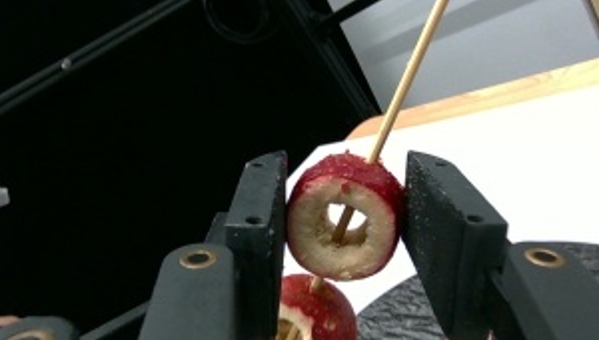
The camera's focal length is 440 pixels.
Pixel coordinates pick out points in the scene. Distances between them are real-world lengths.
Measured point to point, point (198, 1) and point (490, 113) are 1.2 m apart.
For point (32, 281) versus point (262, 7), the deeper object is point (262, 7).
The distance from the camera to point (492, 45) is 1.5 m.
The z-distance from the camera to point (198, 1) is 1.4 m.
